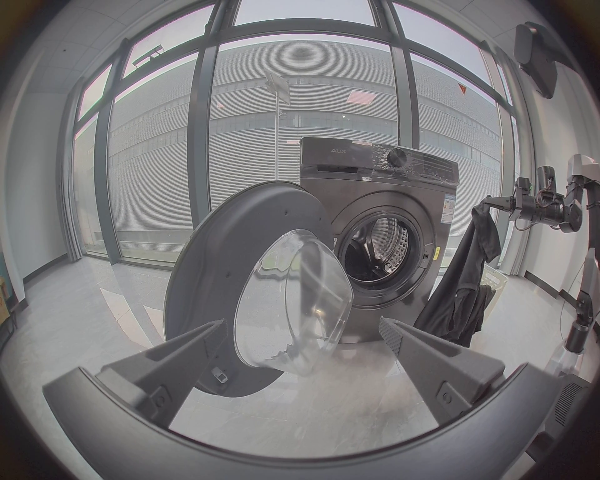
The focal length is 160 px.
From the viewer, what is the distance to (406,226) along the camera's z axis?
0.52 m

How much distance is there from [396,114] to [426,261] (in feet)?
3.70

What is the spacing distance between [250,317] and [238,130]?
1.25 meters

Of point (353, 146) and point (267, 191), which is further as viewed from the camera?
point (353, 146)

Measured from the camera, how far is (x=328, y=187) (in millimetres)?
462

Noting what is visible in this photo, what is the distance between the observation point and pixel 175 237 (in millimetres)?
1192

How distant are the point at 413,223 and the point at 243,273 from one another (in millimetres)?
566

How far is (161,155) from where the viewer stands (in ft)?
3.18

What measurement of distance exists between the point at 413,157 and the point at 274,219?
503 mm

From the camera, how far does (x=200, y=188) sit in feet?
3.40

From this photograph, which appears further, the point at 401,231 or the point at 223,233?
the point at 401,231

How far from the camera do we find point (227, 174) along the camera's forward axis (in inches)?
43.00

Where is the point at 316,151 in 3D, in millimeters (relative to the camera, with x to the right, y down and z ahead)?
(48, -250, 427)

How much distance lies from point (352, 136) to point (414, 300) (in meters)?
1.09

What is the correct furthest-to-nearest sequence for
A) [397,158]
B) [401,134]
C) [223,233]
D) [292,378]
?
[401,134]
[292,378]
[397,158]
[223,233]

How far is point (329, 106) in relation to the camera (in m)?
0.96

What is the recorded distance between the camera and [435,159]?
0.42 meters

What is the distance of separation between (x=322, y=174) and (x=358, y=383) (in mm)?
769

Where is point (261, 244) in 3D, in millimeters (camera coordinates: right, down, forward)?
(-51, 7, 219)

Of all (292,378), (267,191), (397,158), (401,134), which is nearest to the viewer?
(267,191)

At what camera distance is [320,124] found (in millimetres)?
997

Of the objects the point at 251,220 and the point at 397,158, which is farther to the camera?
the point at 397,158

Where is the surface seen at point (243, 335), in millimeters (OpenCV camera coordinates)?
(-78, 135, 202)
